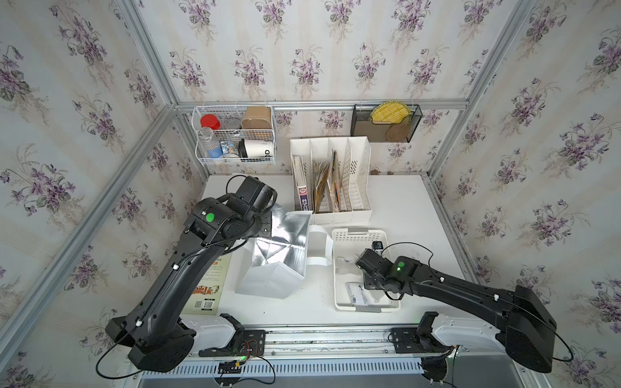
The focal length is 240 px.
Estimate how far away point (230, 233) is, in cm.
40.4
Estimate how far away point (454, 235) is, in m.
1.027
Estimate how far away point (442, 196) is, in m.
1.192
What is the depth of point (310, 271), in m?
0.879
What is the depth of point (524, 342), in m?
0.403
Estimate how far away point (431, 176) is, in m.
1.261
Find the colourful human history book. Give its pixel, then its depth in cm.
(335, 192), 91.2 cm
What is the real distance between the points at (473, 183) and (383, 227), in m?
0.413
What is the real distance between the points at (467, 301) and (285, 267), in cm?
42.3
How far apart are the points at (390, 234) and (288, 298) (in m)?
0.493
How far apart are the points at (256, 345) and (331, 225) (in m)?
0.511
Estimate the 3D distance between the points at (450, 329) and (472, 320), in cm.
7.2
